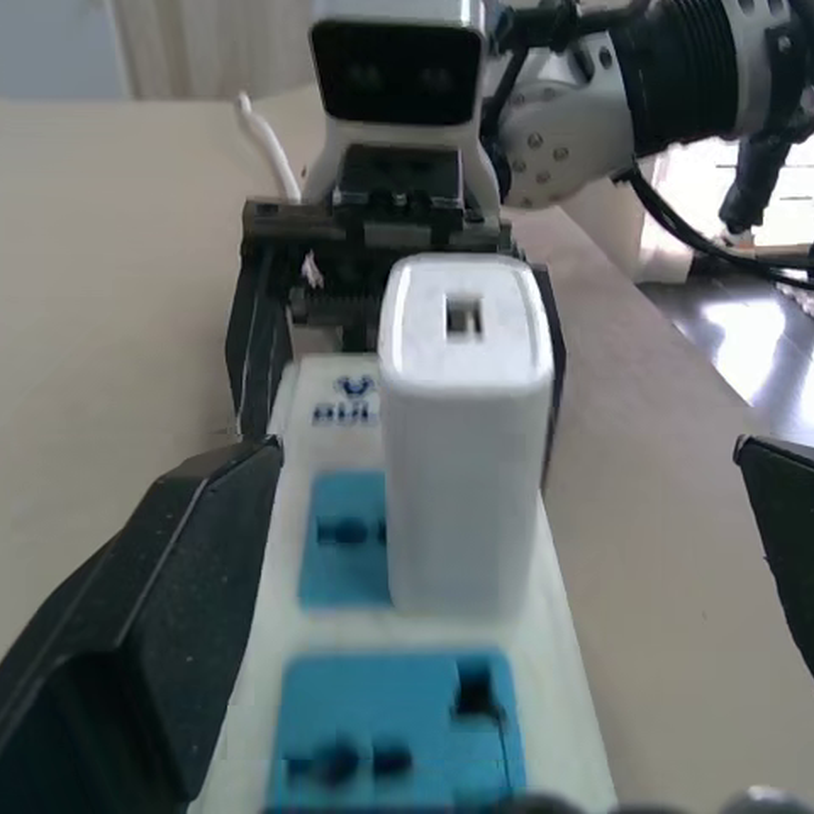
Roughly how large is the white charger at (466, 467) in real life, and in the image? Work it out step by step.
True size ≈ 6.3 cm
Endpoints: (466, 255), (466, 614)
Size in pixels = 614 - 255 = 359 px
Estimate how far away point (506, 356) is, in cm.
9.9
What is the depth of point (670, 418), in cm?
21.9
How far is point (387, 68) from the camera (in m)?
0.17
